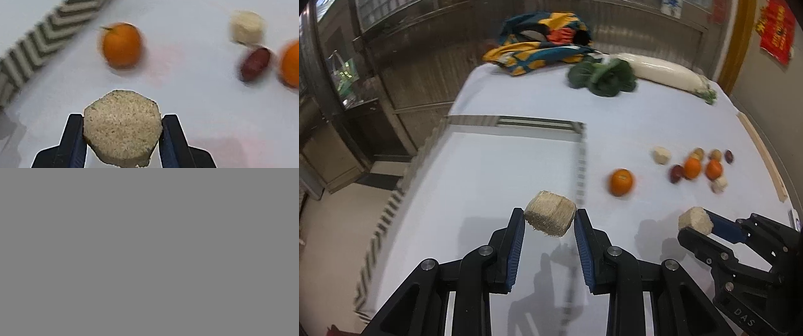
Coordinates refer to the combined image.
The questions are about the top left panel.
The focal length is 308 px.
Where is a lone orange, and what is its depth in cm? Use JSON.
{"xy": [122, 45], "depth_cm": 21.3}
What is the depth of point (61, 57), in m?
0.248
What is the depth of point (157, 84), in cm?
21.3
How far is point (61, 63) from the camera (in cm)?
24.3
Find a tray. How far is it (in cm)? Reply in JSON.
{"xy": [35, 53], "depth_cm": 23.0}
